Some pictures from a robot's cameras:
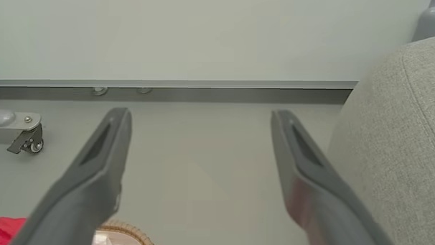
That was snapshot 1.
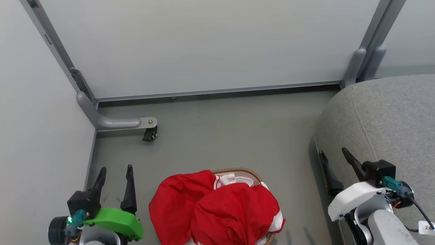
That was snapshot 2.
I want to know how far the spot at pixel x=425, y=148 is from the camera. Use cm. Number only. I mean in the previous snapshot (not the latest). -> 27.9
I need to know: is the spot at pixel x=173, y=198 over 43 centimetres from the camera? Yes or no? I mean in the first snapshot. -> Yes
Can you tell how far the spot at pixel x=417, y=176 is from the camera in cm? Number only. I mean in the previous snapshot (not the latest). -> 27.4
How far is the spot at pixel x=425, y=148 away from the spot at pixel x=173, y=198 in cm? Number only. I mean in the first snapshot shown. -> 43.6
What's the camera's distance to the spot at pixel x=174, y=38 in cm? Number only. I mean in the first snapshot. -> 65.8
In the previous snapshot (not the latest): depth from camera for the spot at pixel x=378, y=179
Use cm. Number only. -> 31.0
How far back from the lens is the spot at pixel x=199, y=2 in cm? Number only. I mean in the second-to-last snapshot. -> 60.4
